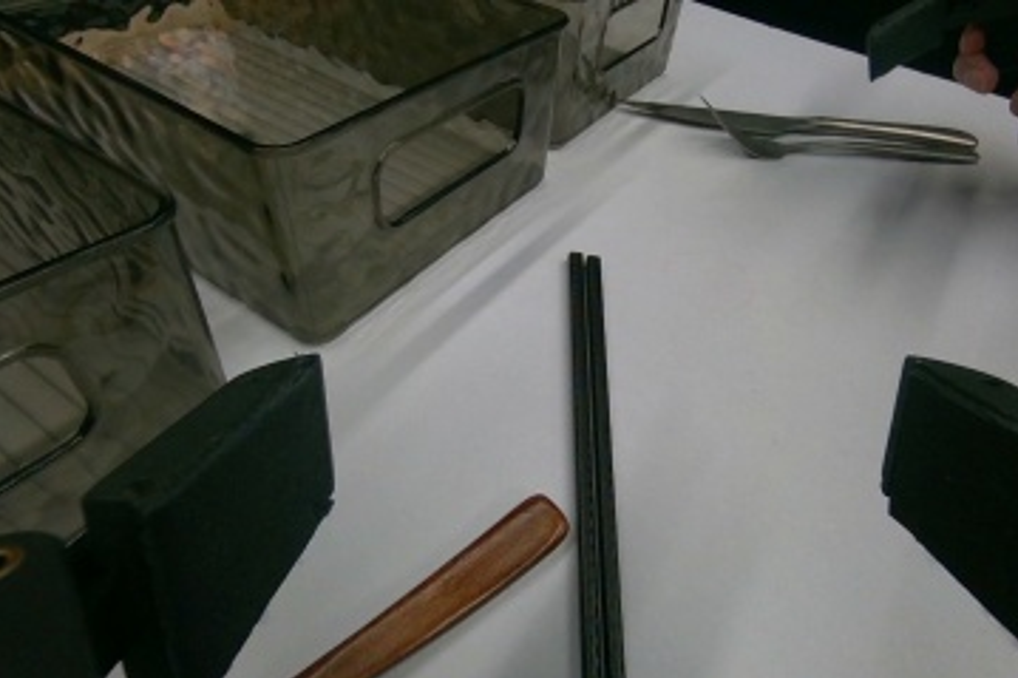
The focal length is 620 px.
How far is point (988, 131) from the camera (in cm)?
40.9
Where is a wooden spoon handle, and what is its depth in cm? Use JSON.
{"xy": [449, 588], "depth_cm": 16.1}
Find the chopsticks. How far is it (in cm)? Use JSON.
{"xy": [585, 327], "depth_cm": 23.7}
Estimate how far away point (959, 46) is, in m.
0.295
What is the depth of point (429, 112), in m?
0.201
